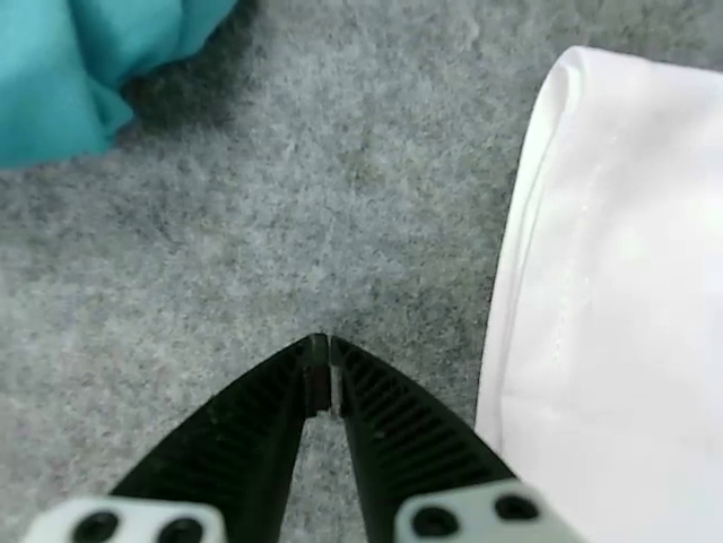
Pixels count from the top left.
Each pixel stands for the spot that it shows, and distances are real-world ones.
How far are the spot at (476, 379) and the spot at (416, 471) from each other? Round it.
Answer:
About 6 centimeters.
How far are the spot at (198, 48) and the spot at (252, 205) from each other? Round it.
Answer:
About 4 centimeters.
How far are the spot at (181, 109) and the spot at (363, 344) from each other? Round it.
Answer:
About 7 centimeters.
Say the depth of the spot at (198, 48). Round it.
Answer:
About 12 centimeters.
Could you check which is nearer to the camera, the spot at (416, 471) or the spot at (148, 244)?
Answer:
The spot at (416, 471).
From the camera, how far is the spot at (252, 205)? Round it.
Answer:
About 13 centimeters.
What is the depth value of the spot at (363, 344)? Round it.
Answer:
About 13 centimeters.
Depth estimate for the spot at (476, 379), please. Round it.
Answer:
About 14 centimeters.
